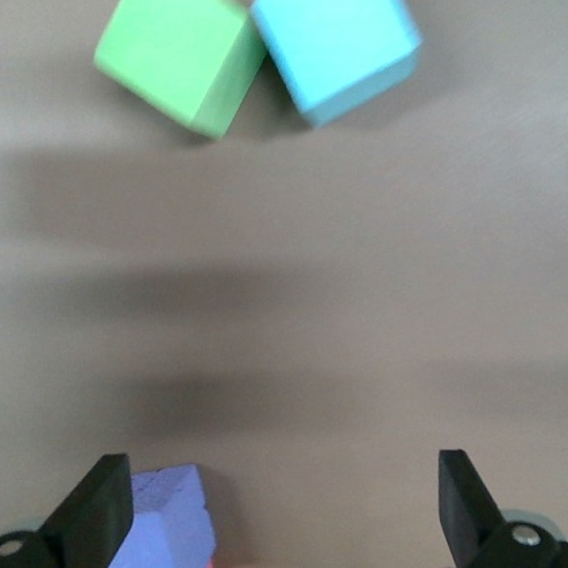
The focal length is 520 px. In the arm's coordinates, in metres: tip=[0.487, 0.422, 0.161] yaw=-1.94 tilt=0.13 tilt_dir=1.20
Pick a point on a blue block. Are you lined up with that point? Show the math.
Blue block: at (337, 29)
Spot straight below the gripper: (336, 333)
Offset right in the picture ≈ 0.008 m
Offset up in the picture ≈ 0.162 m
Picture right, in the arm's axes = (cos(yaw), sin(yaw)) = (cos(-1.94), sin(-1.94)) = (-0.361, -0.933)
Picture up, in the arm's axes = (-sin(yaw), cos(yaw)) = (0.933, -0.361)
Move = offset right · picture right + offset up · picture up = 0.008 · (-0.361, -0.933) + 0.162 · (0.933, -0.361) = (0.148, -0.066) m
New position = tip + move = (0.487, 0.422) + (0.148, -0.066) = (0.635, 0.356) m
Distance to move = √(0.148² + (-0.066)²) = 0.162 m
Lined up (within 0.02 m)? 0.162 ≥ 0.02, so no
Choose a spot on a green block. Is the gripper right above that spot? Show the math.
Green block: at (181, 43)
Spot straight below the gripper: (336, 333)
Offset right in the picture ≈ -0.067 m
Offset up in the picture ≈ 0.157 m
Picture right, in the arm's axes = (cos(yaw), sin(yaw)) = (cos(-1.94), sin(-1.94)) = (-0.361, -0.933)
Picture up, in the arm's axes = (-sin(yaw), cos(yaw)) = (0.933, -0.361)
Move = offset right · picture right + offset up · picture up = -0.067 · (-0.361, -0.933) + 0.157 · (0.933, -0.361) = (0.171, 0.006) m
New position = tip + move = (0.487, 0.422) + (0.171, 0.006) = (0.658, 0.428) m
Distance to move = √(0.171² + 0.006²) = 0.171 m
Lined up (within 0.02 m)? 0.171 ≥ 0.02, so no
